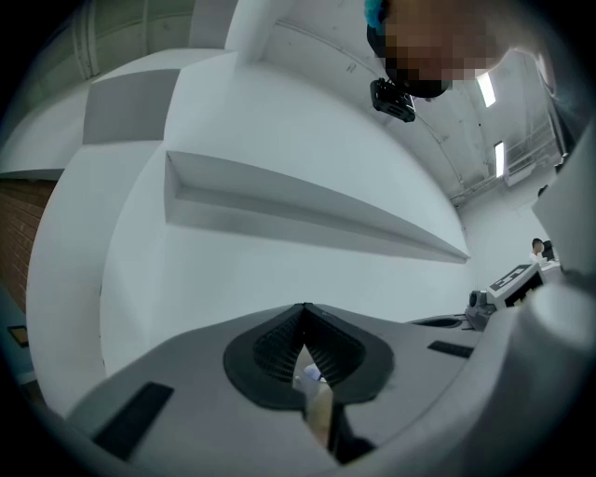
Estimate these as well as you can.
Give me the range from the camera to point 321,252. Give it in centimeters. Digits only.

54

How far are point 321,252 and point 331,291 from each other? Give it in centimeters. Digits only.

15

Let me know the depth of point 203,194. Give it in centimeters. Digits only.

42

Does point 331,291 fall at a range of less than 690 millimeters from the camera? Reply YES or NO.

YES

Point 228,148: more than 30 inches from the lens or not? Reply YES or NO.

NO

